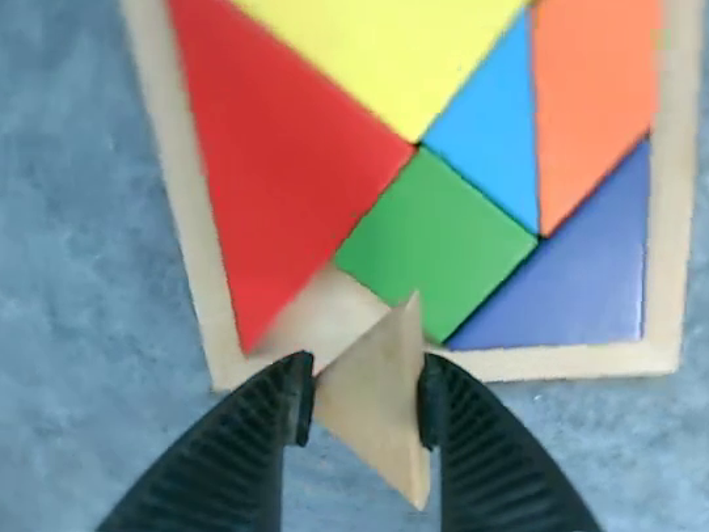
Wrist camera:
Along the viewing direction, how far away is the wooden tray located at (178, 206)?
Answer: 14.5cm
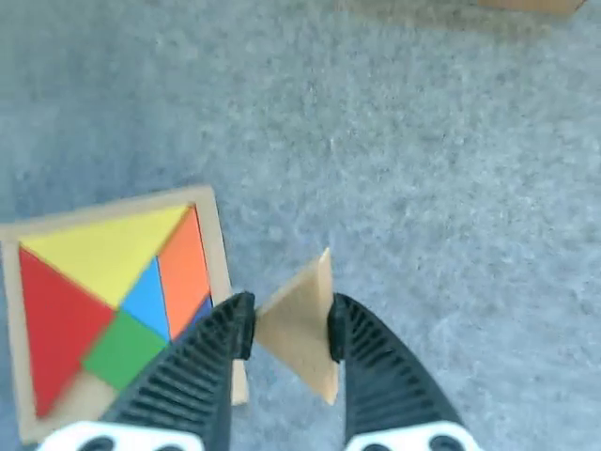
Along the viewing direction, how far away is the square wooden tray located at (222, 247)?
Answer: 23.5cm
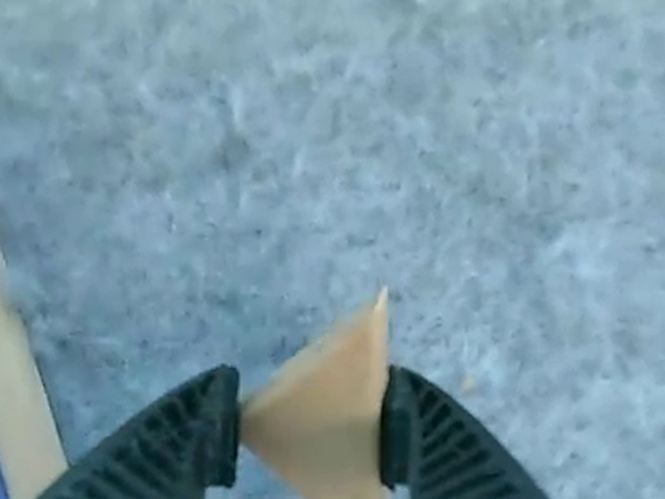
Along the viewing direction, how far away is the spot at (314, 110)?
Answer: 16.3cm
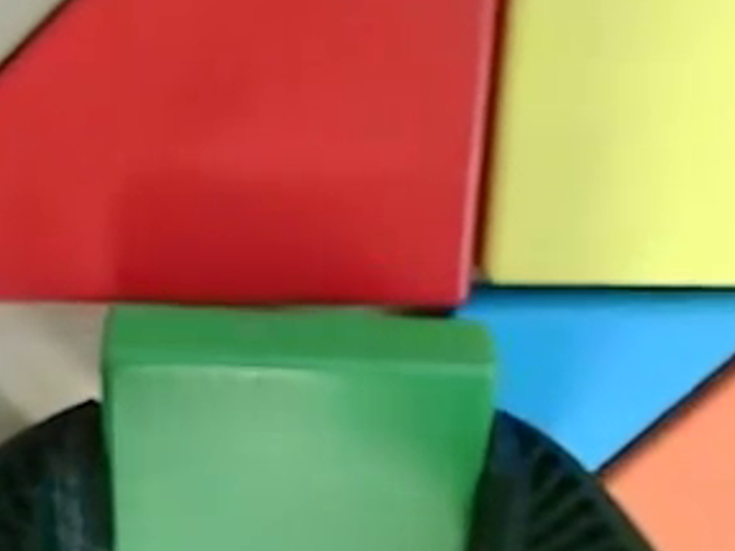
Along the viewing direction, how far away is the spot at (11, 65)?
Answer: 10.2cm
